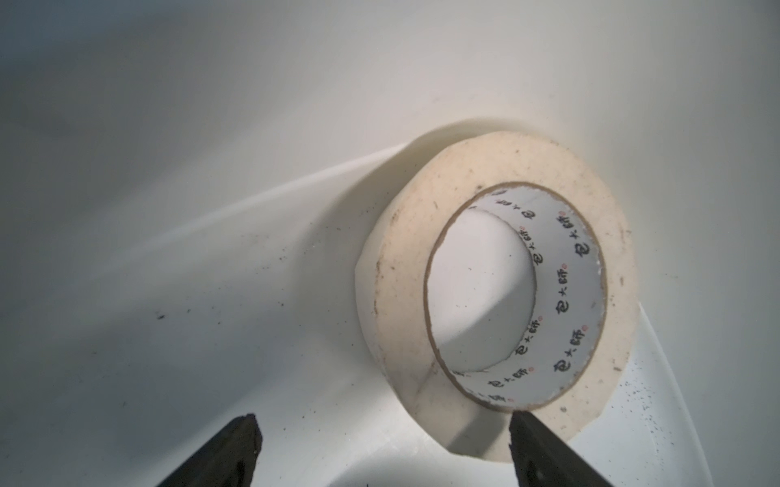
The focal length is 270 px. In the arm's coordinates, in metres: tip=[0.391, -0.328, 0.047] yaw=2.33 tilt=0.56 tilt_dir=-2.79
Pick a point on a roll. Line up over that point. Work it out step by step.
Roll: at (510, 175)
Where the gripper would land: (371, 375)
Offset right in the image ≈ 0.050 m
Offset up in the image ≈ 0.080 m
Image right, in the arm's axes = (cos(yaw), sin(yaw)) = (cos(2.33), sin(2.33)) = (-0.688, 0.725)
Image up, in the arm's axes = (-sin(yaw), cos(yaw)) = (-0.725, -0.688)
Move = offset right · image right + offset up · image up = 0.050 · (-0.688, 0.725) + 0.080 · (-0.725, -0.688) = (-0.092, -0.019) m
New position = tip + move = (0.391, -0.328) + (-0.092, -0.019) = (0.299, -0.347) m
Length of the move = √((-0.092)² + (-0.019)²) = 0.094 m
Lined up already (within 0.02 m)? 0.094 ≥ 0.02, so no
